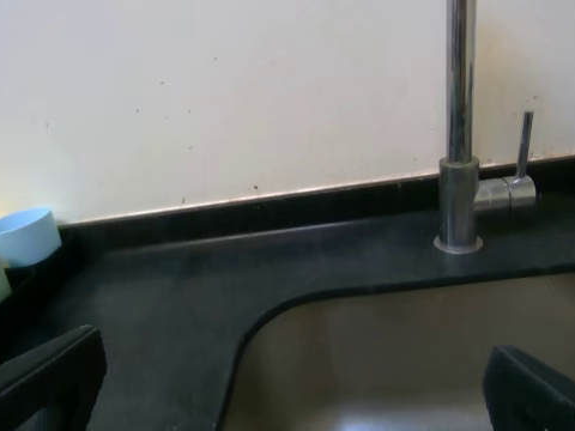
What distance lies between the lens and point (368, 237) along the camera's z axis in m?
0.448

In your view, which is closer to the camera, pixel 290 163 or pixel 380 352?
pixel 380 352

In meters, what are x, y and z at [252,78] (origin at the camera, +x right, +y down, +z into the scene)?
(-0.041, -0.159, 0.458)

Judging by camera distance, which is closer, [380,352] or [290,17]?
[380,352]

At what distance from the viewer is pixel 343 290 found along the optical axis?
1.218 feet

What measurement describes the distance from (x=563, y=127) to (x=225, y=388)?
468 millimetres

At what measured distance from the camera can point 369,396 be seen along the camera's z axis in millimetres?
276

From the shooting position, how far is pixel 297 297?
1.229 ft

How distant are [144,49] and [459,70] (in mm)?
340

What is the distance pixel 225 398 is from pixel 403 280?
18.9cm

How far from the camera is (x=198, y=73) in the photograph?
1.511ft

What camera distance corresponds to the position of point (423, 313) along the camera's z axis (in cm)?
33.7

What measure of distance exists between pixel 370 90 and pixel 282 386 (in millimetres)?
333

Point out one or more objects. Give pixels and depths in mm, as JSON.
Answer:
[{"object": "faucet", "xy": [460, 120], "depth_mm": 358}]

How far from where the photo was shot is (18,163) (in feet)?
1.725

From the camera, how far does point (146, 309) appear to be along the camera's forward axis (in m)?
0.407

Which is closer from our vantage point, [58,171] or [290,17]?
[290,17]

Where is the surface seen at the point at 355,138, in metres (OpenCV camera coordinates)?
(0.083, -0.094, 0.479)
